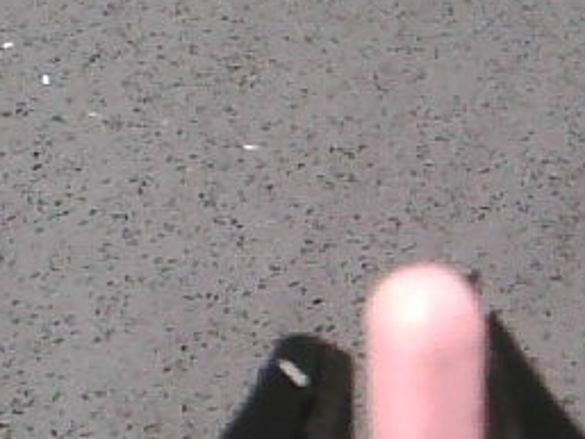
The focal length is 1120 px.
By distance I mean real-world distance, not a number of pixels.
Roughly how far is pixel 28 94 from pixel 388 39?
13.0 centimetres

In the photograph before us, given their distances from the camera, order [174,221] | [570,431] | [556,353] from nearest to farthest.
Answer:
[570,431] < [556,353] < [174,221]

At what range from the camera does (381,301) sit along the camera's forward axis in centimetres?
8.8

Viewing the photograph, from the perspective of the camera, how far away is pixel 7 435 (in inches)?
11.99

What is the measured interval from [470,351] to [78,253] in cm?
26.8

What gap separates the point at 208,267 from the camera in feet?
1.123

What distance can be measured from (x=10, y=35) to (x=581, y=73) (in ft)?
0.683

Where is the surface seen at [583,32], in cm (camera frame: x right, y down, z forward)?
(11.3, -7.2, 42.5)

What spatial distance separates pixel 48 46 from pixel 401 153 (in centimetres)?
13.0

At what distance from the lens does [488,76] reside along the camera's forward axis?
406 millimetres

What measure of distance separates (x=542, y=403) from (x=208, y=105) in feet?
0.986

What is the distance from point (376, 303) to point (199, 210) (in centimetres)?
27.0

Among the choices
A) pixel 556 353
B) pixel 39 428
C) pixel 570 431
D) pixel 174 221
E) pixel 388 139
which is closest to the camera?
pixel 570 431

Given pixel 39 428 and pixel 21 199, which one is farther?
pixel 21 199

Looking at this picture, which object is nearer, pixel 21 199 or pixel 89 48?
pixel 21 199

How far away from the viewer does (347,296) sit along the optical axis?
1.111 feet

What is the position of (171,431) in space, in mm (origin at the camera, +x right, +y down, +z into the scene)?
(-32, 55, 308)

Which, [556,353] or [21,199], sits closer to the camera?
[556,353]

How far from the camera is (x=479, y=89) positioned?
401 millimetres

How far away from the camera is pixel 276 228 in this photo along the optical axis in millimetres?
353

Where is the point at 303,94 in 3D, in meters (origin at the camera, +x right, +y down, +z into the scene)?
(0.004, -0.044, 0.393)

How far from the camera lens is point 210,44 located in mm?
406

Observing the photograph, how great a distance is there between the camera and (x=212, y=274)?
0.341 m
